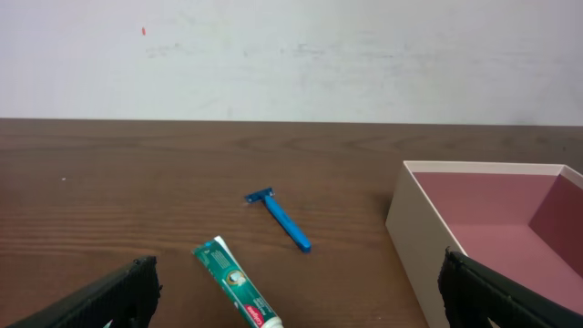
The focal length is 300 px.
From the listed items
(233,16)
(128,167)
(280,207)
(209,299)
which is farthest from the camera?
(233,16)

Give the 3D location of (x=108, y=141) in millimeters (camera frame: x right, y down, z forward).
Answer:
(-322, -40, 513)

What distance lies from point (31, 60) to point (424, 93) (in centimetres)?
74.9

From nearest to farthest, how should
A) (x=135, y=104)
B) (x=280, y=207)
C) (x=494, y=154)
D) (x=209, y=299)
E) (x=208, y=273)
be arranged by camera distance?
(x=209, y=299)
(x=208, y=273)
(x=280, y=207)
(x=494, y=154)
(x=135, y=104)

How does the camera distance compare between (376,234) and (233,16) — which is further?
(233,16)

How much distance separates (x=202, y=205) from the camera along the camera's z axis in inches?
15.07

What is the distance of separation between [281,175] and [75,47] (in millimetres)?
435

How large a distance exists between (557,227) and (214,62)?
556 millimetres

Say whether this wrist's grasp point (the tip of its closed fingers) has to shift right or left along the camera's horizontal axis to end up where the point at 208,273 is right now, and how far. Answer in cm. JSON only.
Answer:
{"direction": "left", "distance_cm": 8.4}

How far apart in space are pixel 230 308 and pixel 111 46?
501mm

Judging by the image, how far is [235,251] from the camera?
0.321 metres

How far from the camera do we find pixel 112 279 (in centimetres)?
7.4

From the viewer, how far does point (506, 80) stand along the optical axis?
61.1cm

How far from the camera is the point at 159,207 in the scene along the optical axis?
0.375 meters

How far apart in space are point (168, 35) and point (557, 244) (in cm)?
63.2

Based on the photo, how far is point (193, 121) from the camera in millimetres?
601

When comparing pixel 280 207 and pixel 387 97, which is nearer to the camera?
pixel 280 207

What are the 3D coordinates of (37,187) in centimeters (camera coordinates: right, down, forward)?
(-34.6, 3.1, 39.7)

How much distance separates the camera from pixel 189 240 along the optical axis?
0.331 metres

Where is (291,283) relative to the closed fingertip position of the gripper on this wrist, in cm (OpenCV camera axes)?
(0.0, 8.3, 19.3)

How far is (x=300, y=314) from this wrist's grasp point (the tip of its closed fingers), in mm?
195

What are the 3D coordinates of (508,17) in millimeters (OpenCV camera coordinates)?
(401, -273, 544)

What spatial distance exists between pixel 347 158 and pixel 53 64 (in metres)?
0.554

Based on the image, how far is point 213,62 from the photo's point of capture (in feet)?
1.796

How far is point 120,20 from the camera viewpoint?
500 millimetres

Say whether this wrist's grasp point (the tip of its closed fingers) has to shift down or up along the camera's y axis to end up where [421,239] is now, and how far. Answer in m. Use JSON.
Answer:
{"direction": "down", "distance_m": 0.034}

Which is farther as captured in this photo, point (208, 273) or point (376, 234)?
point (376, 234)
